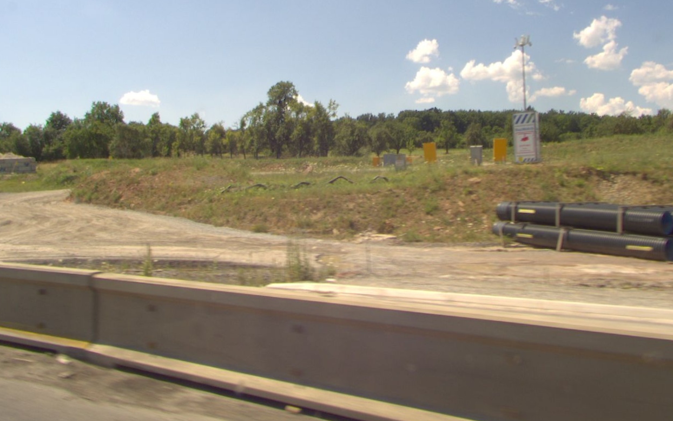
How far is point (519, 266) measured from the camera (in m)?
15.0

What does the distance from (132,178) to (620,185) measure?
26.7 m

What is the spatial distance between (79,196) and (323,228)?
18.4 meters

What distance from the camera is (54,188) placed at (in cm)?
4251

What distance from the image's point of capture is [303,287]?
31.3ft

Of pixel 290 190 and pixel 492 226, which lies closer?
pixel 492 226

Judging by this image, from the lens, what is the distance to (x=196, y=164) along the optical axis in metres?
34.0

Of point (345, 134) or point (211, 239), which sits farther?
point (345, 134)

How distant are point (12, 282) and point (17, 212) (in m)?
25.9

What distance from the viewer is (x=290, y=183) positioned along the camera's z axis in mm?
30704

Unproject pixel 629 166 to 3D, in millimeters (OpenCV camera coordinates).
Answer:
(13790, -2020, 25470)

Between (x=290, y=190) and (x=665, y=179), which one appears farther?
(x=290, y=190)

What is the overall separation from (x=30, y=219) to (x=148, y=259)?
1496 cm

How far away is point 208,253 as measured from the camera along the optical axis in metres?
15.7

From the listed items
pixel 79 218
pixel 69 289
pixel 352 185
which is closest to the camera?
pixel 69 289

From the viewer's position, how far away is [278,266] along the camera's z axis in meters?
13.9

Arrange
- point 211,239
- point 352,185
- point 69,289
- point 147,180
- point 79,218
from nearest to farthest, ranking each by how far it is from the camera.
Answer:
point 69,289
point 211,239
point 79,218
point 352,185
point 147,180

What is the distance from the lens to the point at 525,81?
28114mm

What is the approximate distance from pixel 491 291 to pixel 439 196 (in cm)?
1564

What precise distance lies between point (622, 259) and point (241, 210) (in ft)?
54.6

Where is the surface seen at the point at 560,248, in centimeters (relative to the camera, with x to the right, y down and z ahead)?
(738, 122, 1783)

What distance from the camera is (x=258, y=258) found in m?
15.1

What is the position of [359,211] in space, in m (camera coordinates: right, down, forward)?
(1.03, 0.04, 24.06)
